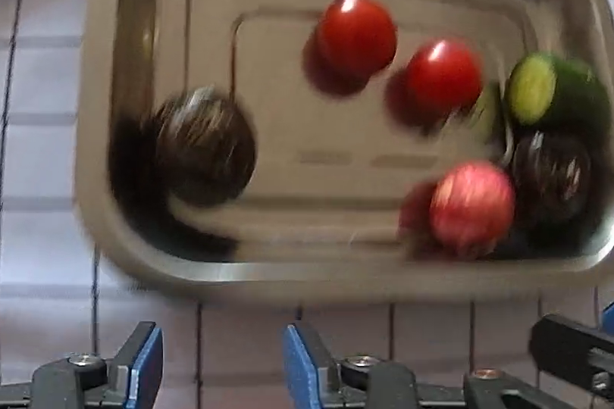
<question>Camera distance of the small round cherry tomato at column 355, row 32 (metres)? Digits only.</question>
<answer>0.223</answer>
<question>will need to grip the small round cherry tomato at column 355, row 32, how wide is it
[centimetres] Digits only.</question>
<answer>3.6</answer>
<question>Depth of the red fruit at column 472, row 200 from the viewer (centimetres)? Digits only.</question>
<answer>21.2</answer>
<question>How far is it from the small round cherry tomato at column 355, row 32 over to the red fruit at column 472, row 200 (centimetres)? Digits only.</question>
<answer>8.3</answer>
